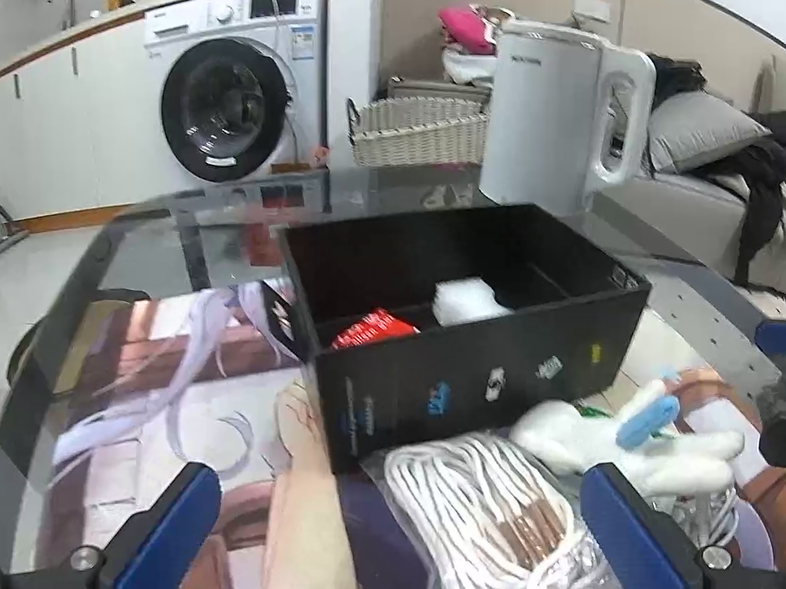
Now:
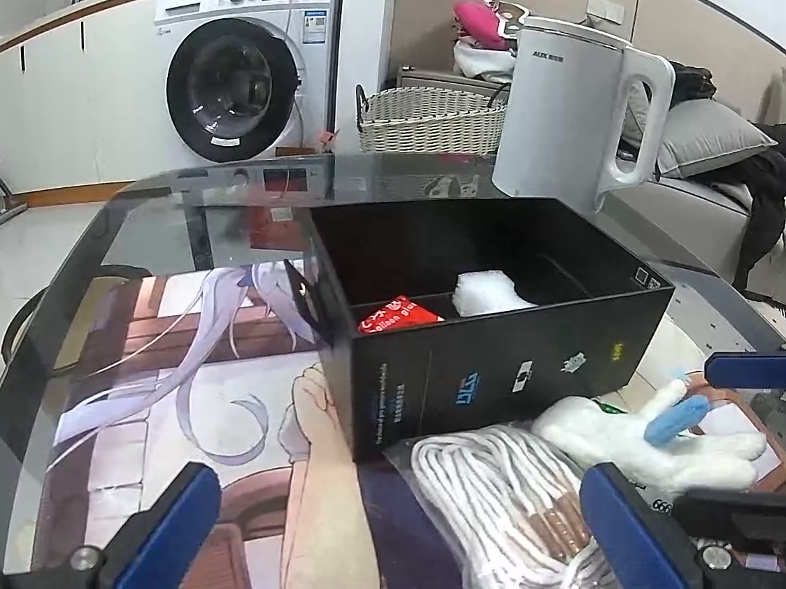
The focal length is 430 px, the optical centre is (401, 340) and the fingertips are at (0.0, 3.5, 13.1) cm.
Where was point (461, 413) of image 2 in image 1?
[435, 423]
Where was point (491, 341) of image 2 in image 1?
[463, 350]
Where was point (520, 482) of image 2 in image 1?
[491, 489]
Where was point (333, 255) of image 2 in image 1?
[305, 275]
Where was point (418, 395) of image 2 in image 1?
[391, 407]
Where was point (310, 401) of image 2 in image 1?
[292, 416]
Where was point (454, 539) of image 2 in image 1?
[423, 547]
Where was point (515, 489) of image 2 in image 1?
[485, 496]
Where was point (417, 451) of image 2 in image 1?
[391, 461]
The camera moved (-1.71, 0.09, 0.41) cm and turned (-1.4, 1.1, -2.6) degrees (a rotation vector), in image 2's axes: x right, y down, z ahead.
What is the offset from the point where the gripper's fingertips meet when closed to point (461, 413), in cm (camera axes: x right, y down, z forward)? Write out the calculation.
Same point in image 1: (435, 423)
Lens distortion: small
Corrected for the turn = (435, 423) rotated by (1.4, -1.1, 2.6) degrees = (423, 413)
Shift in x = 423 - 461 = -38 px
Pixels from centre = 423 - 401 = 22 px
Depth = (focal length * move right - pixels from centre * move ahead) / shift = (430 * (-1.71) - 22 * 0.41) / (-38) = (-735.3 - 9.02) / (-38) = -744.32 / (-38) = 19.6 cm
Right of the camera = (x - centre x) * depth / focal length = (461 - 401) * 19.6 / 430 = 2.7 cm
Down from the camera = (y - centre y) * depth / focal length = (413 - 340) * 19.6 / 430 = 3.3 cm
Offset = (right, down, depth) - fingertips = (2.7, 3.3, 19.6) - (0.0, 3.5, 13.1) = (2.7, -0.2, 6.5) cm
Is that point where the fingertips would close? no
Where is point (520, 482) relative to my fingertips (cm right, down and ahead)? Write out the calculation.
Same point in image 1: (491, 489)
Lens distortion: too large to triangulate
Depth ≈ 15.3 cm
Right of the camera ≈ 4.5 cm
Down from the camera ≈ 5.4 cm
Offset = (right, down, depth) - fingertips = (4.5, 5.4, 15.3) - (0.0, 3.5, 13.1) = (4.5, 1.9, 2.2) cm
Is that point where the fingertips would close? no
